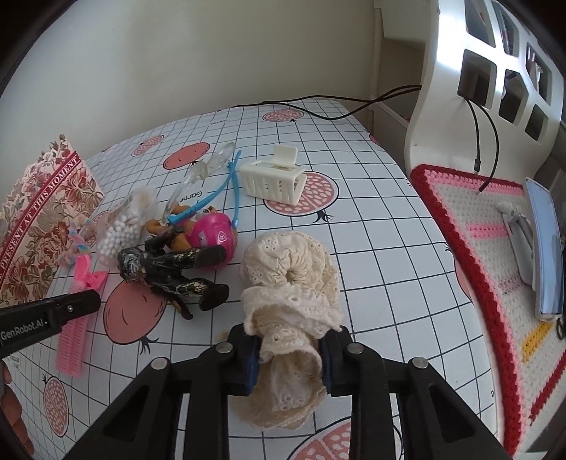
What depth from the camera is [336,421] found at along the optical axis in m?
0.091

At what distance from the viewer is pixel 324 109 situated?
33.4 centimetres

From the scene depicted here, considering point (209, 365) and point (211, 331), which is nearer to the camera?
point (209, 365)

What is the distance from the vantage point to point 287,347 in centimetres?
7.9

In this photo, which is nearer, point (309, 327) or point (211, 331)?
point (309, 327)

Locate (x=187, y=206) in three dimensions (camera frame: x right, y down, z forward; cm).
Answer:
(-7.6, -3.4, 15.3)

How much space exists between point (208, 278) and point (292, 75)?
454mm

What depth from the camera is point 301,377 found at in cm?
8.1

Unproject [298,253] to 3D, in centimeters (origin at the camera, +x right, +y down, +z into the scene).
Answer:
(0.6, 0.2, 11.1)

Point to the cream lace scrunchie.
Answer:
(290, 279)

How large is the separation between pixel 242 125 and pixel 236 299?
29.0 centimetres

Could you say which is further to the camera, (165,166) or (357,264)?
(165,166)

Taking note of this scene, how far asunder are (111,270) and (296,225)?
0.179 meters

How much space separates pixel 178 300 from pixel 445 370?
7.25 inches

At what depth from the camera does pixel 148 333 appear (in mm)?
124

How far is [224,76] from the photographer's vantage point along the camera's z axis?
1.128 ft

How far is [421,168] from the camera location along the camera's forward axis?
0.218 metres

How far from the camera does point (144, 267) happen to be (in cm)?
11.7
